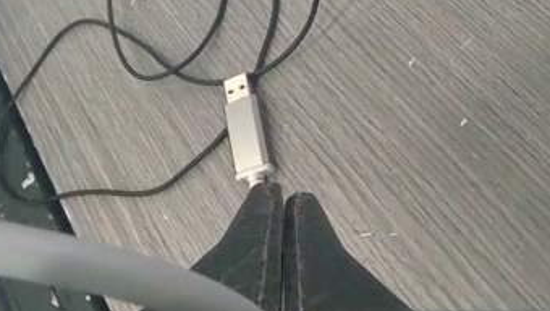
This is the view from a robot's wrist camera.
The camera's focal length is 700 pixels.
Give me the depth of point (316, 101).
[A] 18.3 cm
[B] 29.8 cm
[B] 29.8 cm
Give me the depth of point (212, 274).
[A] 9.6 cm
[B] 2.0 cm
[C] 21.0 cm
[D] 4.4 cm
[A] 9.6 cm
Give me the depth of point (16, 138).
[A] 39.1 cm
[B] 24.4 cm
[A] 39.1 cm
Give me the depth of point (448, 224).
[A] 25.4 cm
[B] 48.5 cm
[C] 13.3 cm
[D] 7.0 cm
[A] 25.4 cm
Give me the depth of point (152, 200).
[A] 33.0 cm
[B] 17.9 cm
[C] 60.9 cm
[A] 33.0 cm
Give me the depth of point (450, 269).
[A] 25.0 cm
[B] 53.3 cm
[A] 25.0 cm
